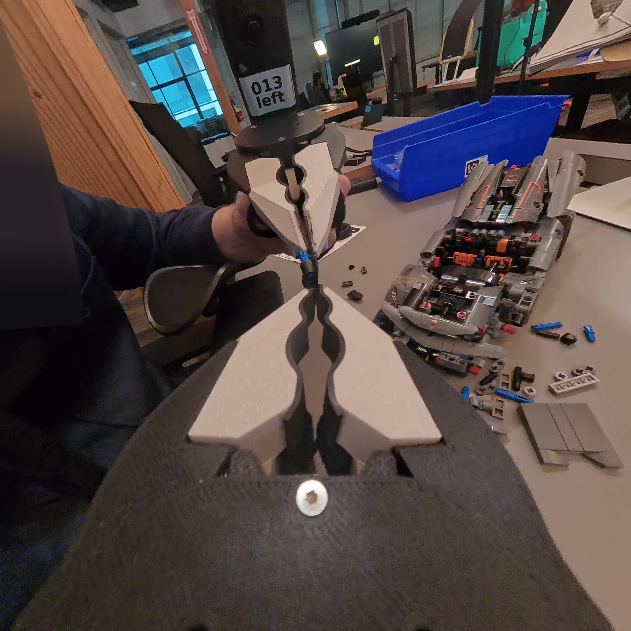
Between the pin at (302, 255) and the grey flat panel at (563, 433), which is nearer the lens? pin
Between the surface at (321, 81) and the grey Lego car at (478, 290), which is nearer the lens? grey Lego car at (478, 290)
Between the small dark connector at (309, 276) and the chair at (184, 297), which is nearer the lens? small dark connector
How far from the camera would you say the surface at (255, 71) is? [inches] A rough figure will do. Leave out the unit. 8
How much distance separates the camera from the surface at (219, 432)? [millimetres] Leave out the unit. 64
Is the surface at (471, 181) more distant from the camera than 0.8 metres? no
